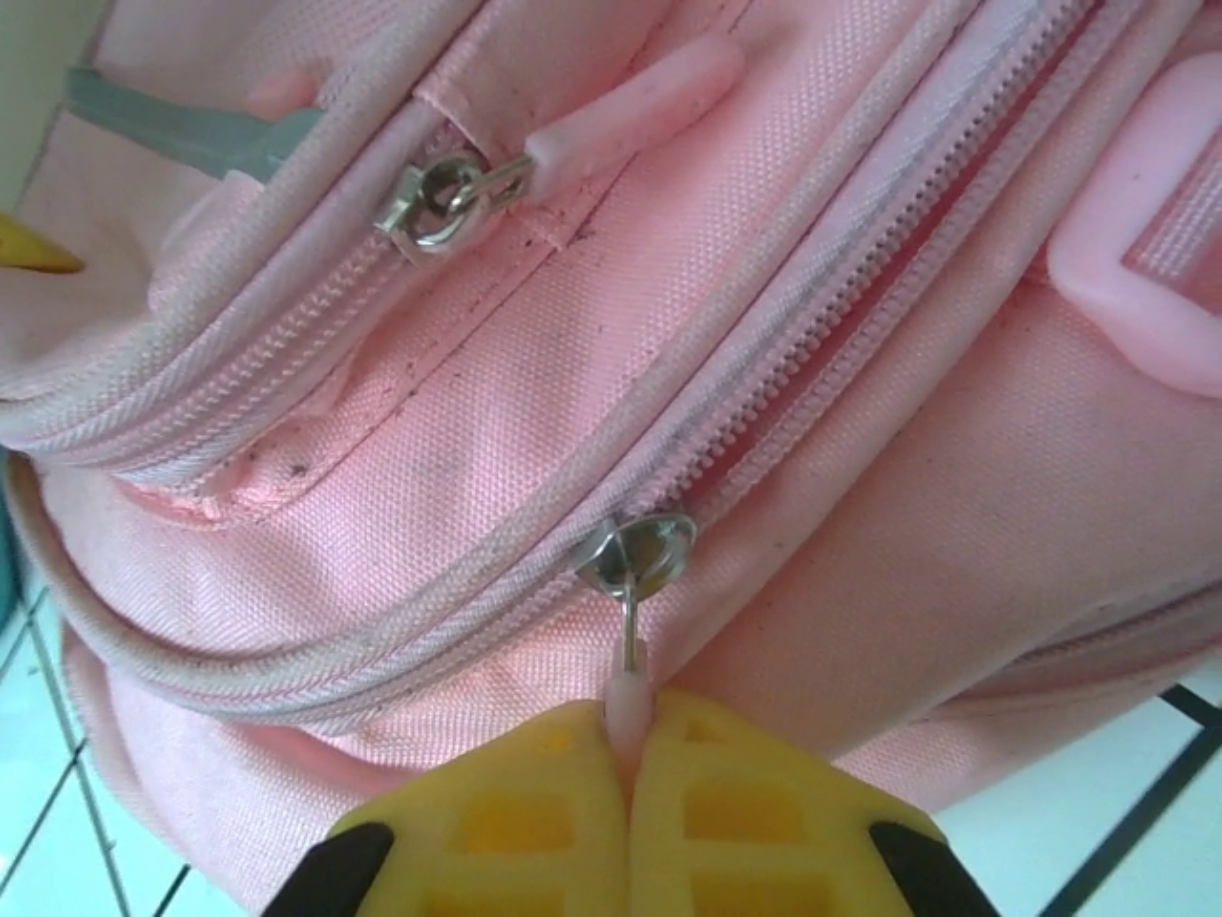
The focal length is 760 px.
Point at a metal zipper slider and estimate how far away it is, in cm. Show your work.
Location: (447, 199)
Edges: (383, 232), (740, 50)
Apparent size = sqrt((740 - 383)^2 + (232 - 50)^2) = 401 px
Actual size ≈ 4.7 cm
Distance = focal length * actual size / apparent size = 760 * 4.7 / 401 = 8.9 cm
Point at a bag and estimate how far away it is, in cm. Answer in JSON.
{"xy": [455, 285], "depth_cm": 9.5}
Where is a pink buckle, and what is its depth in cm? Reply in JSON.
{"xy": [1135, 249], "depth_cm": 8.7}
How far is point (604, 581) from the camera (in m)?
0.086
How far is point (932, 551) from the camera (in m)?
0.097
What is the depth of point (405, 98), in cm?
8.0
